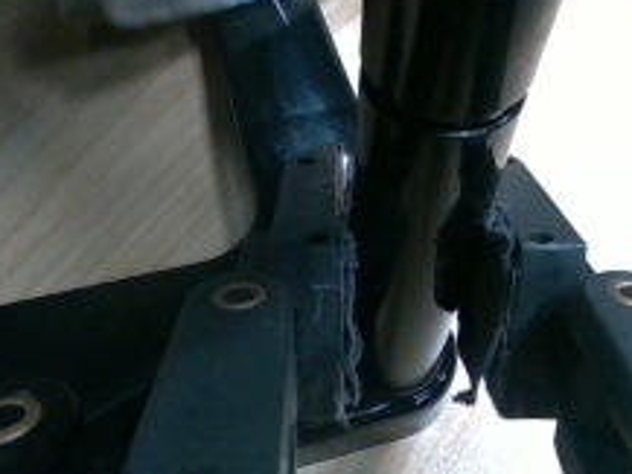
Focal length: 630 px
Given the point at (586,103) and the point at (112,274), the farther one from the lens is the point at (586,103).
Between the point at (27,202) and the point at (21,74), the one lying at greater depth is the point at (21,74).
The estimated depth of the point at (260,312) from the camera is 7.2 cm.
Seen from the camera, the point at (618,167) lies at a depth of 15.2 cm.
